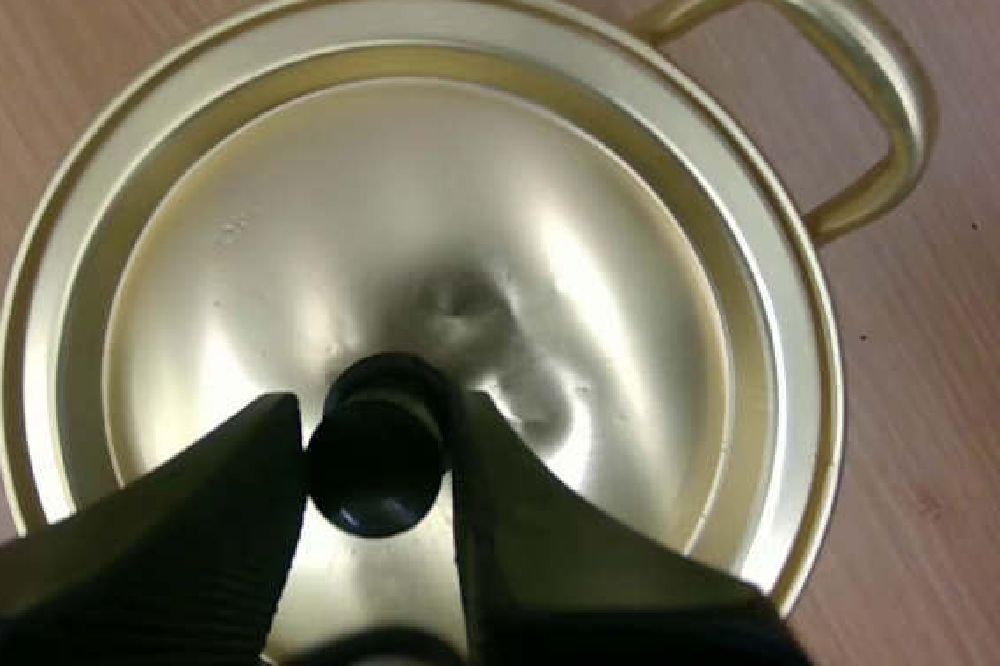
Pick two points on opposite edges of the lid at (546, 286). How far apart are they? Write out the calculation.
Real span ≈ 16.2 cm
Edges: (30, 231), (829, 317)
Span in pixels = sqrt((829 - 30)^2 + (317 - 231)^2) = 804 px
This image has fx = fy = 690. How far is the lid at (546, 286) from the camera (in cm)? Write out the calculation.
Distance = focal length * real span / span in pixels = 690 * 16.2 / 804 = 13.9 cm
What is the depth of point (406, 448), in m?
0.113
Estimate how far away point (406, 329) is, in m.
0.147
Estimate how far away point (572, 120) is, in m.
0.139
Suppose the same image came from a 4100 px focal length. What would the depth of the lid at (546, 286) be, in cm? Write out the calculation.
Distance = focal length * real span / span in pixels = 4100 * 16.2 / 804 = 82.6 cm
